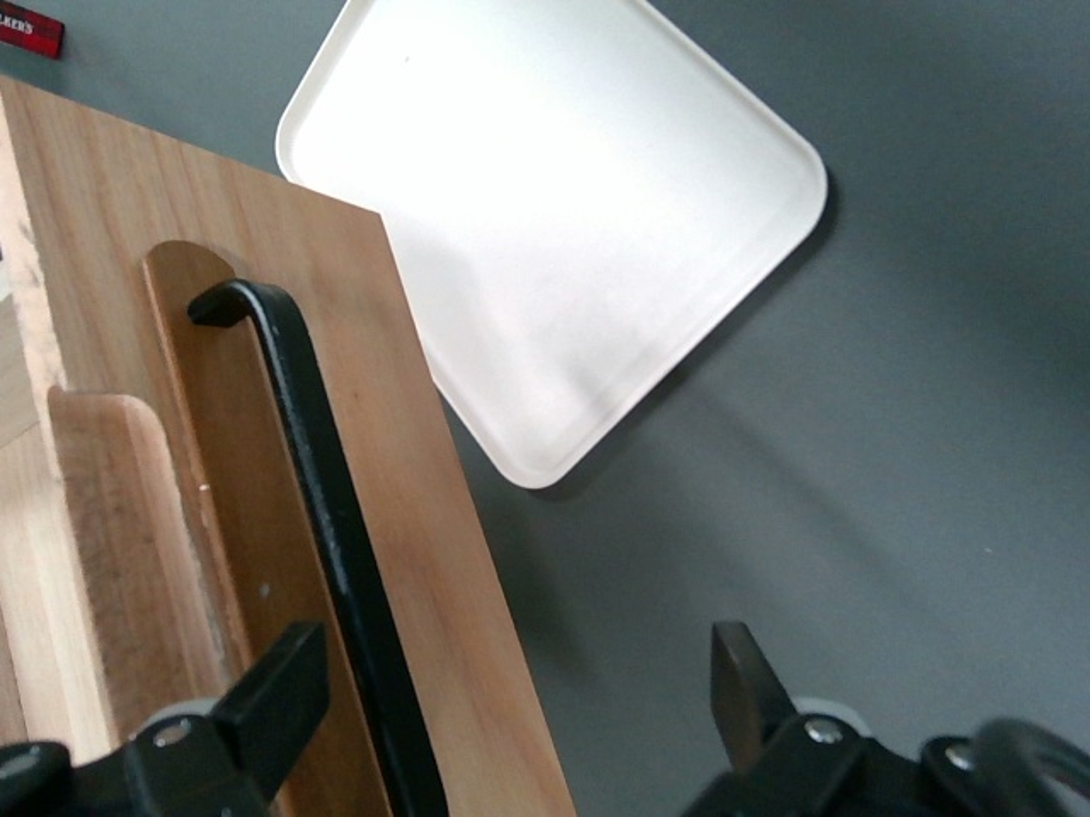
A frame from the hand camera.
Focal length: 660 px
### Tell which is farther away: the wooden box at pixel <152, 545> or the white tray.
white tray

